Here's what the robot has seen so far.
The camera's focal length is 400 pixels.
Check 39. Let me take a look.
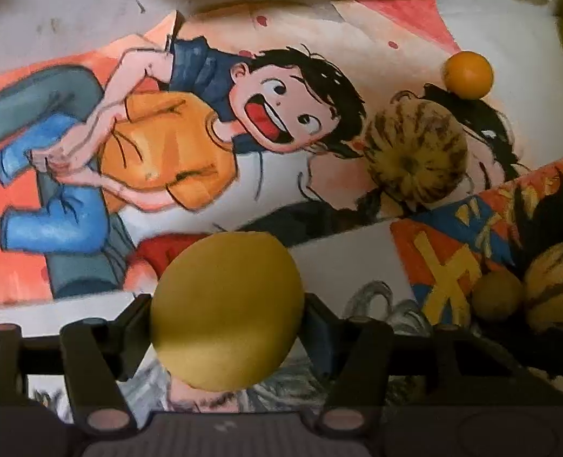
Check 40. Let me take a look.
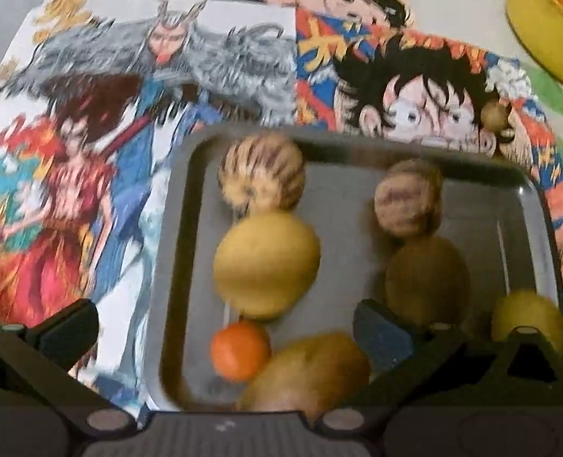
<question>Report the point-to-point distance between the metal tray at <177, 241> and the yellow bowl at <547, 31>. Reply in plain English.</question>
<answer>About 42.0 cm.</answer>
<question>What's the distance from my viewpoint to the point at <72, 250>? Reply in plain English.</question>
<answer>It's roughly 23.5 cm from the lens.</answer>
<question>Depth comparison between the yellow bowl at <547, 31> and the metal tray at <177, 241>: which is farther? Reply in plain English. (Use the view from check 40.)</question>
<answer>The yellow bowl is deeper.</answer>
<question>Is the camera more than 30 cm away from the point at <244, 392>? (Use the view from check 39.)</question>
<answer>Nope.</answer>
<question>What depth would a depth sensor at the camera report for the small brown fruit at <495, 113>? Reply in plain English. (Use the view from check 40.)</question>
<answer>Looks like 30.6 cm.</answer>
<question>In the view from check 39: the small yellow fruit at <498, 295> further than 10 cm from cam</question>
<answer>Yep.</answer>
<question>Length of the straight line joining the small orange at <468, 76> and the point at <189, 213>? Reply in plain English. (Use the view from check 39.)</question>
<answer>19.1 cm or so.</answer>
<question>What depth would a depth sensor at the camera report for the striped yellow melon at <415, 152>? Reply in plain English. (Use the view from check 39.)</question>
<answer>The striped yellow melon at <415, 152> sits about 17.0 cm away.</answer>
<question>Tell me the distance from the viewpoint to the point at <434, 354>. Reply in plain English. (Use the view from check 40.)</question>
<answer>Somewhere near 8.6 cm.</answer>
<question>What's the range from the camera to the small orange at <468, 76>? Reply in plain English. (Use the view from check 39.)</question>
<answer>Its depth is about 22.3 cm.</answer>
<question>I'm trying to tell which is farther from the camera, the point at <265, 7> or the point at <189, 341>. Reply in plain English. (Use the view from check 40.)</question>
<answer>The point at <265, 7> is more distant.</answer>
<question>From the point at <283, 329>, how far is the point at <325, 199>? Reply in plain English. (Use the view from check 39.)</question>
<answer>Just about 8.8 cm.</answer>
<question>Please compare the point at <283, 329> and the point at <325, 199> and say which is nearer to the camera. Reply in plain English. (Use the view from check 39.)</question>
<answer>The point at <283, 329> is closer.</answer>
